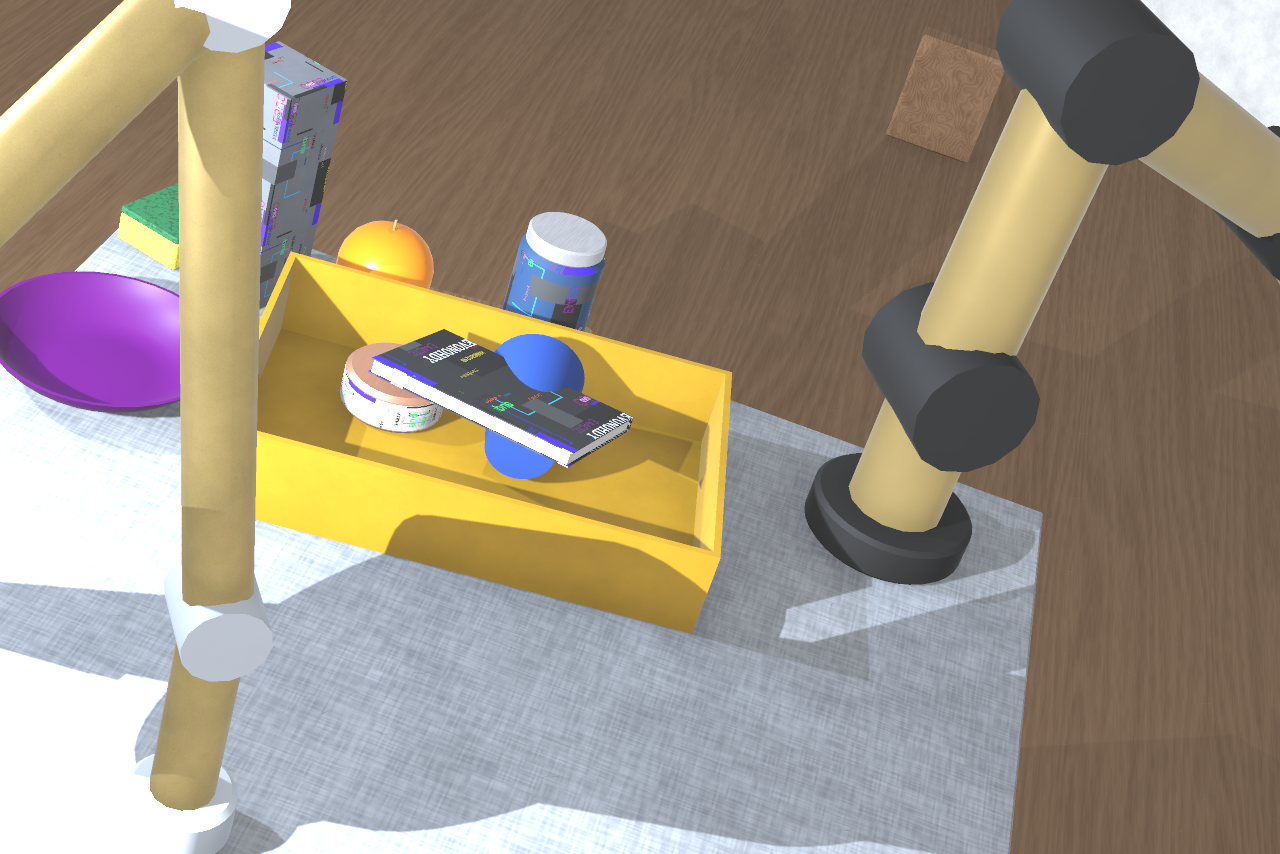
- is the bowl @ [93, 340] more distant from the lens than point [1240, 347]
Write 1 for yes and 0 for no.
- 0
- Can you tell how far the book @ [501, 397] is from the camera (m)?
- Close to 1.57 m.
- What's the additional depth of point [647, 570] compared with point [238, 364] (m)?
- About 0.48 m.
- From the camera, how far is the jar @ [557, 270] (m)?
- Close to 1.71 m.
